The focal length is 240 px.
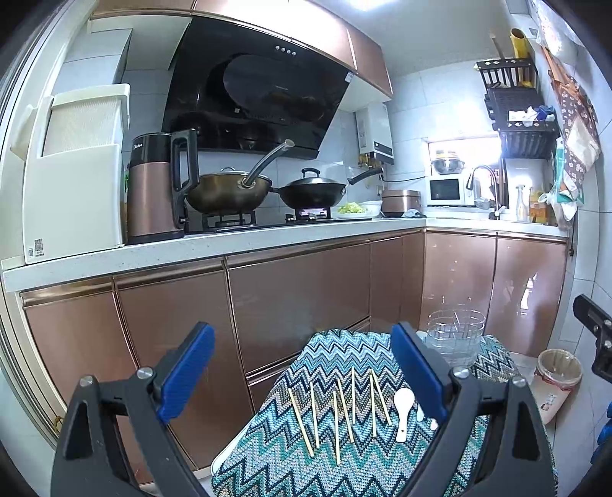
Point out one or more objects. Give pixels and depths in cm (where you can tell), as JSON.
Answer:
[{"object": "kettle", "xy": [153, 188], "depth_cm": 42.6}, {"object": "lined bin", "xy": [556, 378]}]

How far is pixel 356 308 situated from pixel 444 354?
43.5 cm

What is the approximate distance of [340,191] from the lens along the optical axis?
1.009m

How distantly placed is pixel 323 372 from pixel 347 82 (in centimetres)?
133.5

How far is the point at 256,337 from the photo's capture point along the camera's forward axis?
1.906 ft

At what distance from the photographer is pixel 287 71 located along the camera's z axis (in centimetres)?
77.0

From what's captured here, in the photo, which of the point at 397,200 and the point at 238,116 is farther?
the point at 397,200

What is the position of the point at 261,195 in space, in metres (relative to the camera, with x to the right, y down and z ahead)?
(-0.143, -0.212, 0.787)

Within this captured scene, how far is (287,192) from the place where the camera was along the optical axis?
1.001m

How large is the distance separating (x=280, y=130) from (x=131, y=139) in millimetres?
741

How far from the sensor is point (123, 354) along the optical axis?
36.0cm

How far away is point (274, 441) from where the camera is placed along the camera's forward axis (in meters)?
0.308

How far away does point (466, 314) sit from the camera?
3.567 feet

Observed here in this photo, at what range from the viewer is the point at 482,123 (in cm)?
117.4

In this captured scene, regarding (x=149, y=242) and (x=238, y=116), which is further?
(x=238, y=116)

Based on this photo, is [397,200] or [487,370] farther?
[397,200]

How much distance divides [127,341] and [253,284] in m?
0.335

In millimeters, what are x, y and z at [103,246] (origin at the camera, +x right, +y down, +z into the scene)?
(-396, -22, 339)
